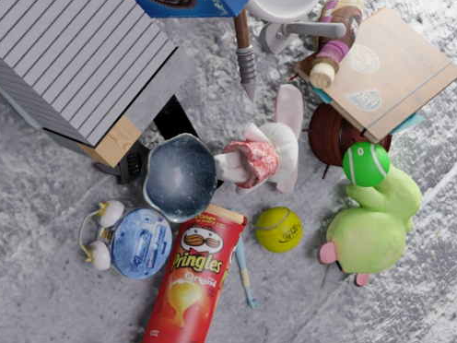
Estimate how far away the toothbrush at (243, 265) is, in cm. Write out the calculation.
Edge pixels: (238, 238), (252, 308)
Actual span parallel to the image plane ≈ 10.0 cm
Span in the image = √((252 - 238)² + (308 - 238)²) = 71 px
Focal length ≈ 850 px
Depth = focal length × actual span / span in the image = 850 × 10.0 / 71 = 119.7 cm
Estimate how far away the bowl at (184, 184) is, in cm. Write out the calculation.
Edge pixels: (181, 133), (180, 223)
Actual span parallel to the image plane ≈ 11.2 cm
Span in the image = √((181 - 180)² + (223 - 133)²) = 90 px
Depth = focal length × actual span / span in the image = 850 × 11.2 / 90 = 105.8 cm
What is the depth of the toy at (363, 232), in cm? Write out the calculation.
Edge pixels: (406, 173), (355, 284)
Actual span parallel to the image plane ≈ 18.8 cm
Span in the image = √((406 - 355)² + (284 - 173)²) = 122 px
Depth = focal length × actual span / span in the image = 850 × 18.8 / 122 = 131.0 cm
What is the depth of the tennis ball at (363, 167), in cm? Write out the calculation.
Edge pixels: (342, 164), (390, 164)
Actual span parallel to the image plane ≈ 6.8 cm
Span in the image = 390 - 342 = 48 px
Depth = focal length × actual span / span in the image = 850 × 6.8 / 48 = 120.4 cm
